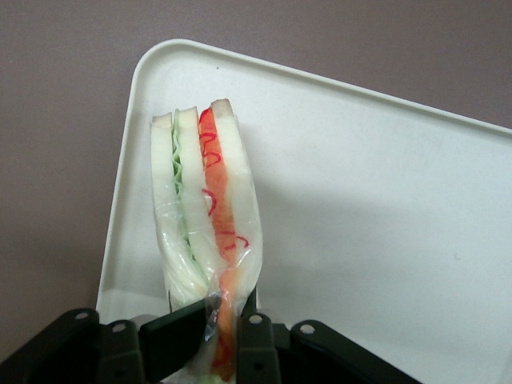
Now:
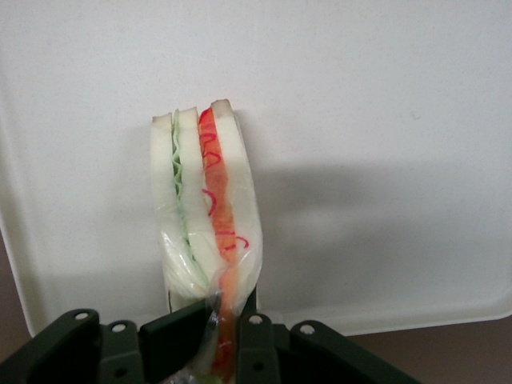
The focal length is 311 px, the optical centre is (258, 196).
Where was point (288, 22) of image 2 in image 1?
[387, 160]
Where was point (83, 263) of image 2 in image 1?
[154, 291]
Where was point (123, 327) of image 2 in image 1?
on the gripper
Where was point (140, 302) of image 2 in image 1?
hidden
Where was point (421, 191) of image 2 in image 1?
[442, 314]
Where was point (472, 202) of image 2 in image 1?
[479, 334]
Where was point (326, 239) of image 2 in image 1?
[356, 329]
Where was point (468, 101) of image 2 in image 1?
[500, 257]
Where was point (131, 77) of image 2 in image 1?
[253, 162]
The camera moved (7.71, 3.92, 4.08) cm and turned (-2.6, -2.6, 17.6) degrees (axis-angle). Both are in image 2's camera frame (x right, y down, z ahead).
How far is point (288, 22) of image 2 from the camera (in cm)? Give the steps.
Same point in image 1: (387, 160)
Lens distortion: small
Corrected for the turn = (387, 160) rotated by (2.6, 2.6, -17.6) degrees = (385, 104)
Parallax in x = 385 − 288 = 97 px
Pixels from centre = 385 − 258 = 127 px
Depth = (focal length × move right − pixels from centre × move ahead) ÷ parallax = (311 × 7.71 − 127 × 4.08) ÷ 97 = (2397.81 − 518.16) ÷ 97 = 1879.65 ÷ 97 = 19.4 cm
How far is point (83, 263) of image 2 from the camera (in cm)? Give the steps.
Same point in image 1: (154, 291)
Lens distortion: small
Corrected for the turn = (154, 291) rotated by (2.6, 2.6, -17.6) degrees = (201, 299)
Parallax in x = 201 − 83 = 118 px
Pixels from centre = 201 − 258 = -57 px
Depth = (focal length × move right − pixels from centre × move ahead) ÷ parallax = (311 × 7.71 − (-57) × 4.08) ÷ 118 = (2397.81 − (-232.56)) ÷ 118 = 2630.37 ÷ 118 = 22.3 cm
